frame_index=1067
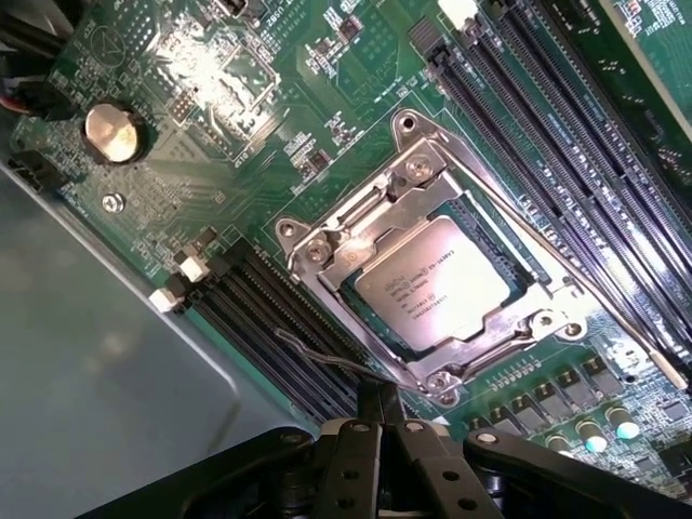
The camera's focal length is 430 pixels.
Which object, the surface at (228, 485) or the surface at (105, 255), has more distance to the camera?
surface at (105, 255)
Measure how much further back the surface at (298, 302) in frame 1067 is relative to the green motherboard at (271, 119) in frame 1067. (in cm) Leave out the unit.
2.4
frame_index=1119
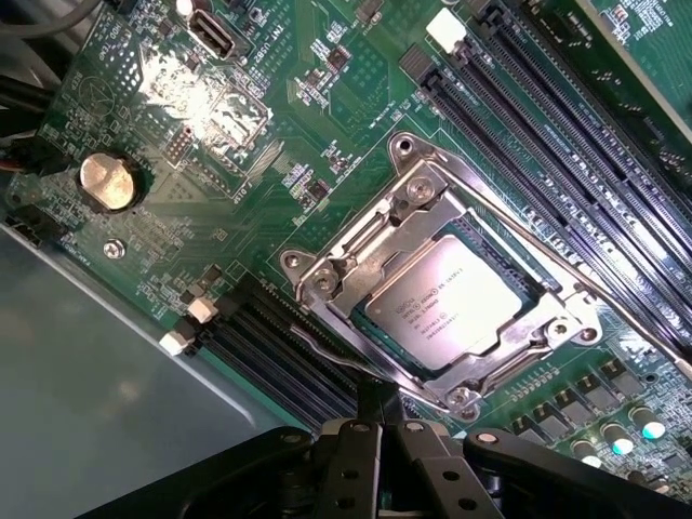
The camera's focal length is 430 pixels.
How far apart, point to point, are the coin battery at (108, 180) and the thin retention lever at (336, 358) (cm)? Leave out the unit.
10.5
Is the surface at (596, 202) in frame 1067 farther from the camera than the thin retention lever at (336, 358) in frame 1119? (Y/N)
N
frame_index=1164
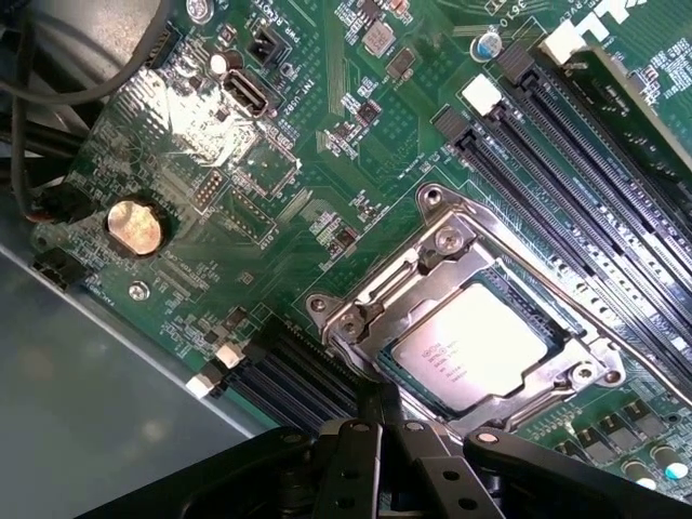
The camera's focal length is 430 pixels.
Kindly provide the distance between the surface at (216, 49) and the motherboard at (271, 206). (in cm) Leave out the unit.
5.0
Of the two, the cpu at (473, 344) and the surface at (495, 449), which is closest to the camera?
surface at (495, 449)
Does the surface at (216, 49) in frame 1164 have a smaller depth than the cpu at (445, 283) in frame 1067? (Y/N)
Y
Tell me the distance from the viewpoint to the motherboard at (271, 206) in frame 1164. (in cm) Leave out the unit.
14.5
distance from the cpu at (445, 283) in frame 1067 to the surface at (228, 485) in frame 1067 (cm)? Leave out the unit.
9.5
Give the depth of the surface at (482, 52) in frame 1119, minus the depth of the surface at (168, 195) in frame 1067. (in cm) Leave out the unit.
-4.0
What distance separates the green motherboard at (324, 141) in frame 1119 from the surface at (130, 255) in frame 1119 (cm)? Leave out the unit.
9.0
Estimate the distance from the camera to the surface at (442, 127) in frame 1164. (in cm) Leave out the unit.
11.0
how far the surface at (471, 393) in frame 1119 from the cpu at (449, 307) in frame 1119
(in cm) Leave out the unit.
4.0
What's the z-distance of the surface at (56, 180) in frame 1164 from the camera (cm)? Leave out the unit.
14.8
